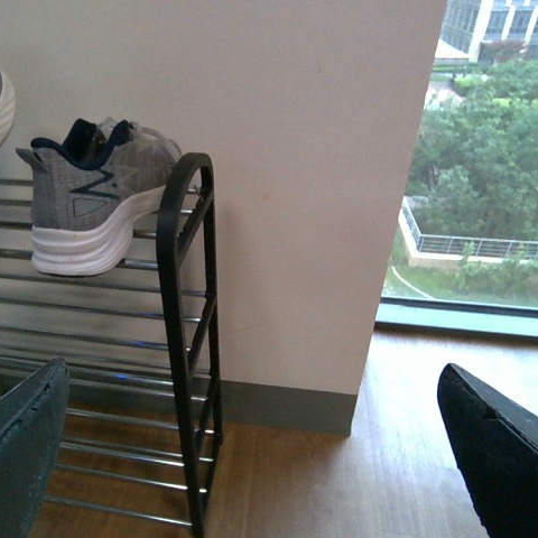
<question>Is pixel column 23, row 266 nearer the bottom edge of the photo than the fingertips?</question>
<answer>No.</answer>
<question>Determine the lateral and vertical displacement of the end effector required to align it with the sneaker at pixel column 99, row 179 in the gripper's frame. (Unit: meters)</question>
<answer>It's 0.111 meters left and 0.052 meters down.</answer>
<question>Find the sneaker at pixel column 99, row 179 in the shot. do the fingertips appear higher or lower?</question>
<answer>The fingertips are lower in the shot.</answer>
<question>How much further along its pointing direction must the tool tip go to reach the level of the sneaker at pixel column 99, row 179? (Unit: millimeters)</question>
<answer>Looks like 295 millimeters.</answer>
